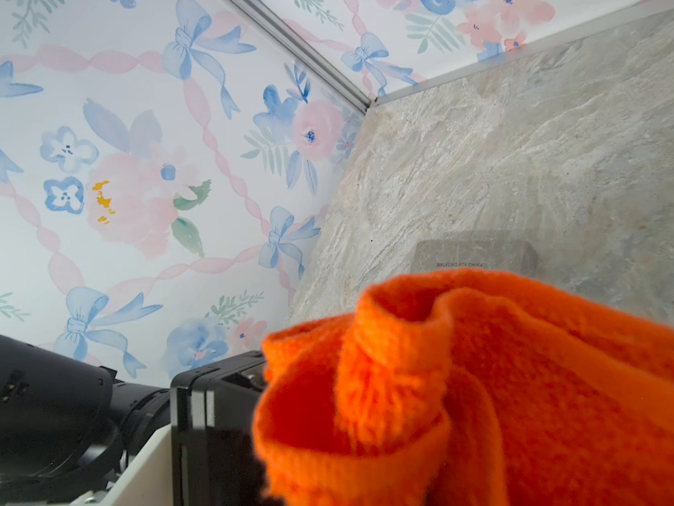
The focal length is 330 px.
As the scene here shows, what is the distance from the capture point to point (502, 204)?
417mm

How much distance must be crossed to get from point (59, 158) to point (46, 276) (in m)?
0.20

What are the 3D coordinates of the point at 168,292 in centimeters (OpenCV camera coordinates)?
(-35.0, 8.0, 73.9)

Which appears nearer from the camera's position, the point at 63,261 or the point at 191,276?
the point at 63,261

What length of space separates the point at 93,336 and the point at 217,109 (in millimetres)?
489

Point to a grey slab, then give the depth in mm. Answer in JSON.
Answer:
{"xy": [473, 255], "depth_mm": 384}

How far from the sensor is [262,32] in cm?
76.6

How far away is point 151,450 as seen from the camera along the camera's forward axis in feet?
0.53

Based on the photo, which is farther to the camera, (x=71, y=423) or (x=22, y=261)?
(x=22, y=261)

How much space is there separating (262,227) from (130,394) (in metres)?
0.61

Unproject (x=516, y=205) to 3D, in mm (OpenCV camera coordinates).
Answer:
(227, -55, 400)

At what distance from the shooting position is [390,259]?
0.57 meters

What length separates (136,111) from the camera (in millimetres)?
679

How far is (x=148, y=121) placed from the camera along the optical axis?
691mm

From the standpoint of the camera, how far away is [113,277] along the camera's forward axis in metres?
0.69

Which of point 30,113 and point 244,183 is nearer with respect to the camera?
point 30,113

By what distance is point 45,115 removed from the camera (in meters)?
0.62

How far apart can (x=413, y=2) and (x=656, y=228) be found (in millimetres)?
471
